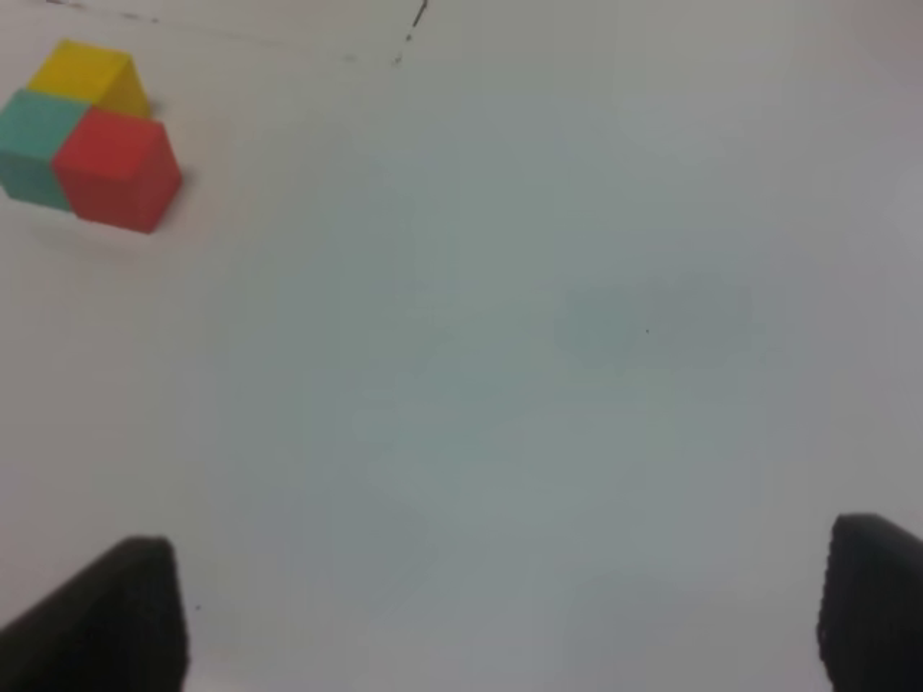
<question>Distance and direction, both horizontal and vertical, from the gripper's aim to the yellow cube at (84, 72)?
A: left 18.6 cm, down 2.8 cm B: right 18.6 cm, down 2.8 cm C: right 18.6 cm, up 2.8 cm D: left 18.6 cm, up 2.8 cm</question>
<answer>D</answer>
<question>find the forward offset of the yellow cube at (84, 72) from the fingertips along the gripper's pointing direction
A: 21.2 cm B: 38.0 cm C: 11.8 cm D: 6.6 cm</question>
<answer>B</answer>
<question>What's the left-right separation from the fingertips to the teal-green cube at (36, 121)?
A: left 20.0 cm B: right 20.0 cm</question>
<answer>A</answer>
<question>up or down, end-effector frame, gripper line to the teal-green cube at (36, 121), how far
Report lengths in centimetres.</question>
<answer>up 0.9 cm</answer>
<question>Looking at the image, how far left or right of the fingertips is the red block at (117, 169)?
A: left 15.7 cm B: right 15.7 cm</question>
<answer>A</answer>
